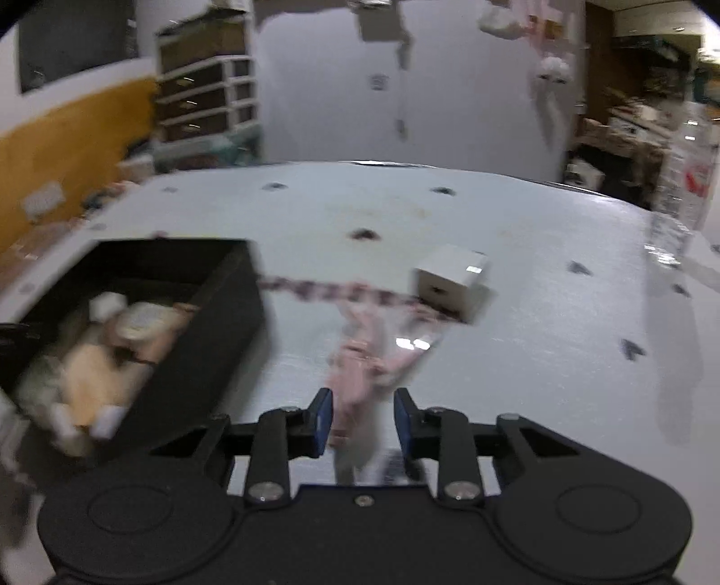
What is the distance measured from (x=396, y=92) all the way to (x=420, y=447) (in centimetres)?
116.4

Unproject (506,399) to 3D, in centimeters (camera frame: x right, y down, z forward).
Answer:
(8.7, 5.5, 19.2)

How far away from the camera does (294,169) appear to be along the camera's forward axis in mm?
544

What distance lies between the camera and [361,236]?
0.352m

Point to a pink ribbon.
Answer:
[360,360]

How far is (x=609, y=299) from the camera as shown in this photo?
262mm

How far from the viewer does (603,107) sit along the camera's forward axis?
203.8 centimetres

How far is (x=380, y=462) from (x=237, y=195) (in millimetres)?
453

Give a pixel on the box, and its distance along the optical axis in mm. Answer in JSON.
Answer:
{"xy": [197, 324], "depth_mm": 162}

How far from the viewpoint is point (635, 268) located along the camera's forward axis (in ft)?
0.990

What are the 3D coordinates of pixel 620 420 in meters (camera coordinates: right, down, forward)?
(0.169, 0.072, 0.167)

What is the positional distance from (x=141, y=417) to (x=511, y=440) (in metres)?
0.150

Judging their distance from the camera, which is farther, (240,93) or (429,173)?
(240,93)

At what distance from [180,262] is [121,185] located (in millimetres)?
1113

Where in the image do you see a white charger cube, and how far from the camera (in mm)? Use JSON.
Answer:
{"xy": [452, 281], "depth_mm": 242}

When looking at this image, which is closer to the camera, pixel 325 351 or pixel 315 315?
pixel 325 351

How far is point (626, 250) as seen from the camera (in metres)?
0.332

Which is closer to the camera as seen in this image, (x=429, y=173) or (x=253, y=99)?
(x=429, y=173)

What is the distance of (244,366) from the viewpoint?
215mm

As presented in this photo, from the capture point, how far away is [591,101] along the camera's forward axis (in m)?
2.086
